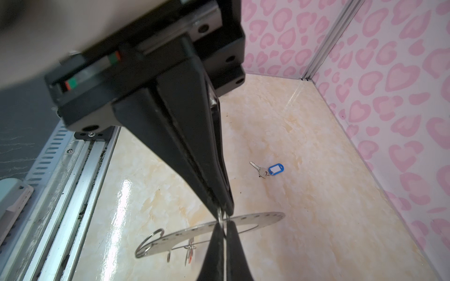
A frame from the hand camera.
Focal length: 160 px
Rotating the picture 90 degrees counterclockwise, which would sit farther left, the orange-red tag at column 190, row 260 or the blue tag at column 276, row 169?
the blue tag

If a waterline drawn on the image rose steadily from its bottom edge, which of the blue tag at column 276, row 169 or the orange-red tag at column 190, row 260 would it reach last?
the blue tag

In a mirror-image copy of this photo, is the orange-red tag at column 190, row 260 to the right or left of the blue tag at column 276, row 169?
right

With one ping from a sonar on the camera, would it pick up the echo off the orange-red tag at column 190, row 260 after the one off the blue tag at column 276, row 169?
no

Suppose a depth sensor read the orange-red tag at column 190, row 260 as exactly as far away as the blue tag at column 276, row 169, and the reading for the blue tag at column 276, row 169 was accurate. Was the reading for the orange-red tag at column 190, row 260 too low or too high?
too high

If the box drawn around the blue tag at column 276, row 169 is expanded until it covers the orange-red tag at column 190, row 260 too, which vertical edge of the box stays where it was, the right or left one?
right

